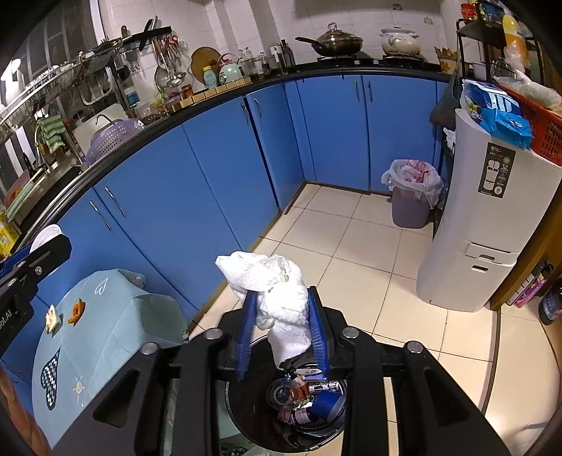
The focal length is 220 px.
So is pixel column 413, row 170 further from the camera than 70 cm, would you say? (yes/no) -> yes
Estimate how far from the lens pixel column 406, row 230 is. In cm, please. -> 100.8 cm
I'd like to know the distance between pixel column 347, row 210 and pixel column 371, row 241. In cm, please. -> 27.4 cm
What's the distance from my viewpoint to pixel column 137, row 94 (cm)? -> 78.3 cm
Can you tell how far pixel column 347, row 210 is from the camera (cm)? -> 122.1 cm
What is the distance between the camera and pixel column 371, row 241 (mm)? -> 1023 mm
